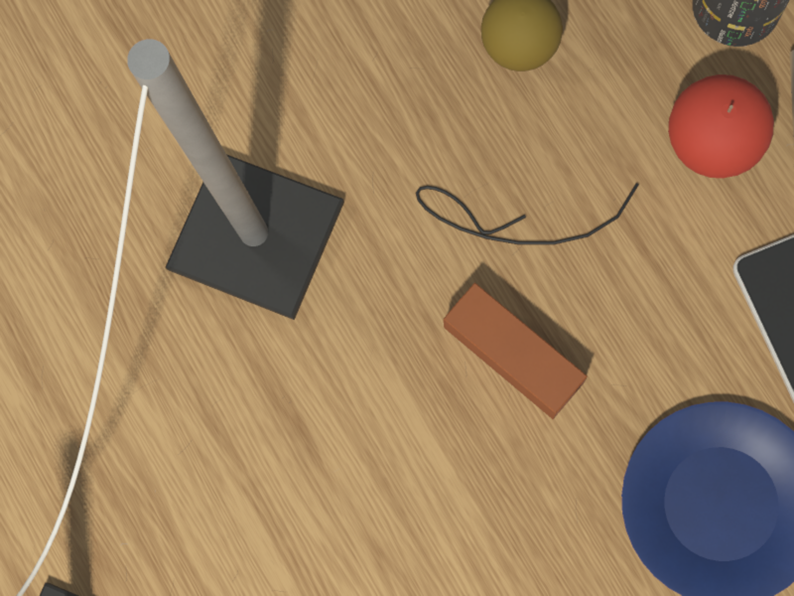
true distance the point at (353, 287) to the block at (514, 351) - 5.8 inches
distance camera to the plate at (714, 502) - 44.2 inches
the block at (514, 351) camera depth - 44.0 inches
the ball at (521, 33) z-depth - 45.1 inches
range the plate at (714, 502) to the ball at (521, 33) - 15.7 inches
